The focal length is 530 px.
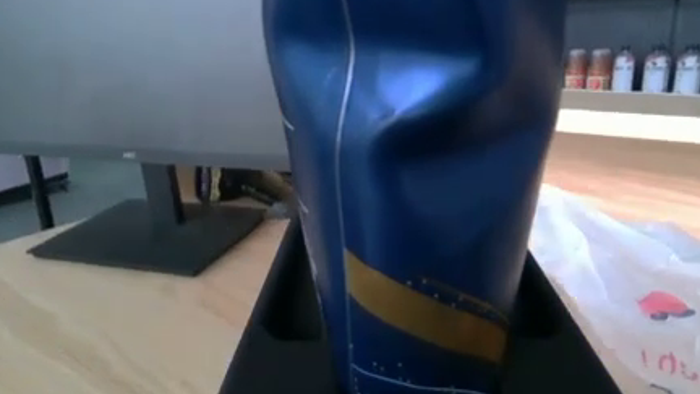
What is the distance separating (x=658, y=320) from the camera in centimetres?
33.9

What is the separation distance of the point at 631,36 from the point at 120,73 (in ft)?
5.641

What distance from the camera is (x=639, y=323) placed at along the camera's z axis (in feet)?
1.134

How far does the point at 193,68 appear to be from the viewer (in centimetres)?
59.5

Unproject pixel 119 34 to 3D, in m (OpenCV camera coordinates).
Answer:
(-0.269, -0.189, 0.616)

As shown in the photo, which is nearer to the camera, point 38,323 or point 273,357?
point 273,357

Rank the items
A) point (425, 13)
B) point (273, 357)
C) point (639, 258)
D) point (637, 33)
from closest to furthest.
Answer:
1. point (425, 13)
2. point (273, 357)
3. point (639, 258)
4. point (637, 33)

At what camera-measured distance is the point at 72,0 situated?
2.045 ft

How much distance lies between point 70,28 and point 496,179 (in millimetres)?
700

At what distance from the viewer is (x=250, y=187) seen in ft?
2.518

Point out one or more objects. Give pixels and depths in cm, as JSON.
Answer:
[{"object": "blue tube", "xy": [414, 135], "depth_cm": 5.2}, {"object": "bag", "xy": [697, 329], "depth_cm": 32.0}]

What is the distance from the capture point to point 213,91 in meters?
0.590

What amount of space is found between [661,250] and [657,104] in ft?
0.501

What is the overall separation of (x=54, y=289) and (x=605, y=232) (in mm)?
519

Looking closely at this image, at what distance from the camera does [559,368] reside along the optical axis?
0.075 m

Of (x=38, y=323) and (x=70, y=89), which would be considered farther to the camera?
(x=70, y=89)

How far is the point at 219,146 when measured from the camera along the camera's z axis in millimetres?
592

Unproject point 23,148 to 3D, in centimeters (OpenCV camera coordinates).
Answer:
(-41.6, -6.2, 67.3)
